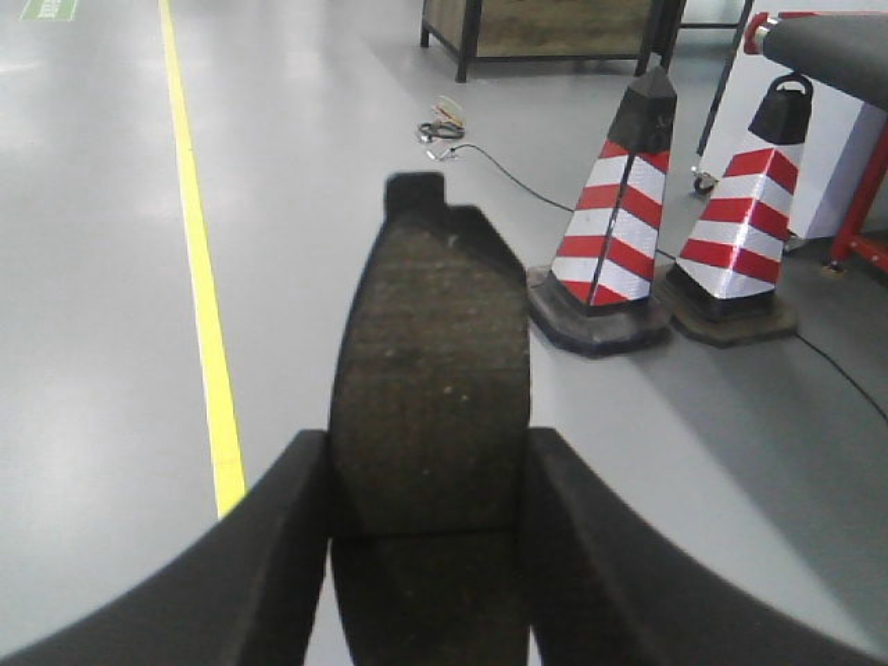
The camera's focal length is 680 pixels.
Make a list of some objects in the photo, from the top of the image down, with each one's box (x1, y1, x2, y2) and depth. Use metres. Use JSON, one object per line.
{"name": "wooden box", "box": [422, 0, 663, 82], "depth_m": 3.396}
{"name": "red white traffic cone", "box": [527, 68, 677, 357], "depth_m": 1.746}
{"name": "red white traffic cone", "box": [656, 74, 813, 347], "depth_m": 1.849}

